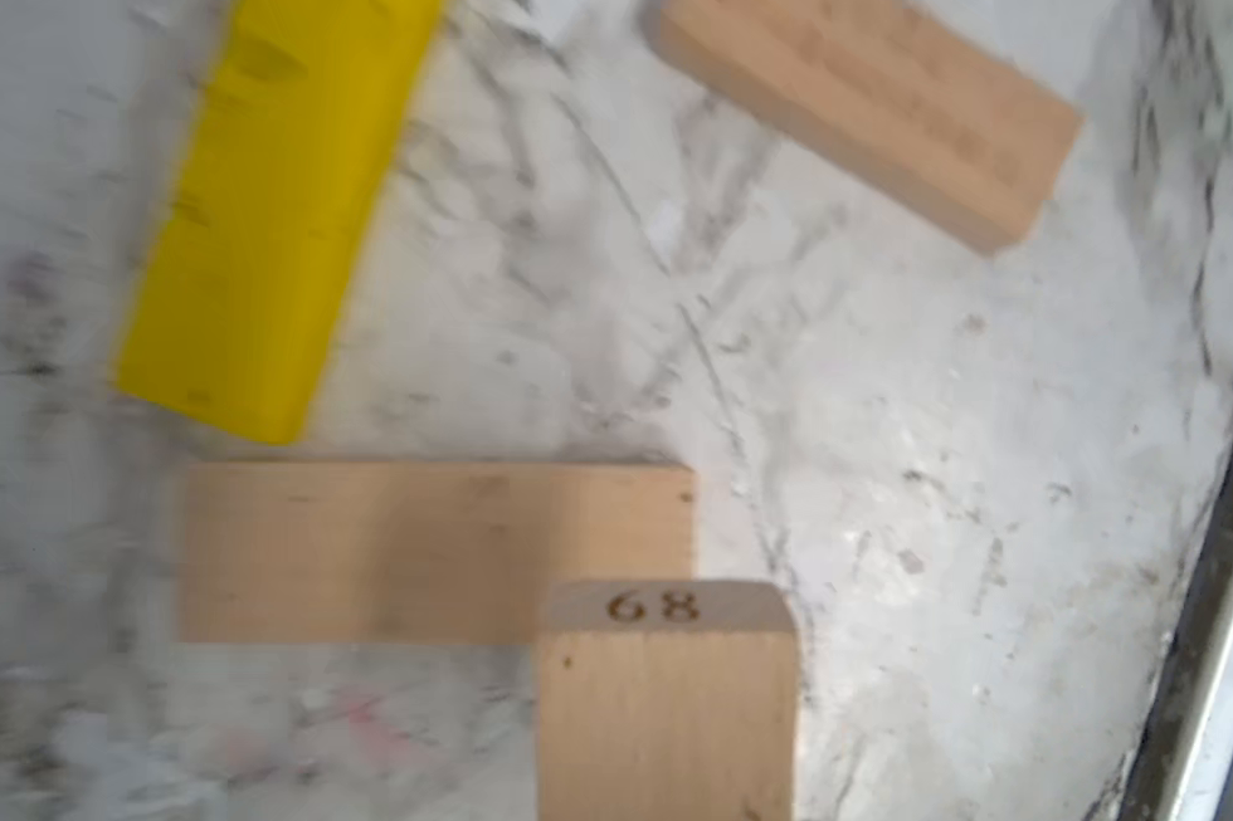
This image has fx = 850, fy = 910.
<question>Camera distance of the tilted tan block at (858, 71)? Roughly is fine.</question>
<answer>Its depth is about 151mm.</answer>
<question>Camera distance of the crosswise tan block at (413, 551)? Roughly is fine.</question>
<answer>Its depth is about 148mm.</answer>
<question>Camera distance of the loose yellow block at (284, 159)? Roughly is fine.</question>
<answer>Its depth is about 144mm.</answer>
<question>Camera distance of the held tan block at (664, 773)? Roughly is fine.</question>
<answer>Its depth is about 77mm.</answer>
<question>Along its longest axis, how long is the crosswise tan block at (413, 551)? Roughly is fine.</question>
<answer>Approximately 89mm.</answer>
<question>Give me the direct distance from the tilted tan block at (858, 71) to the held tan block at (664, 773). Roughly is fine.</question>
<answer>About 123mm.</answer>
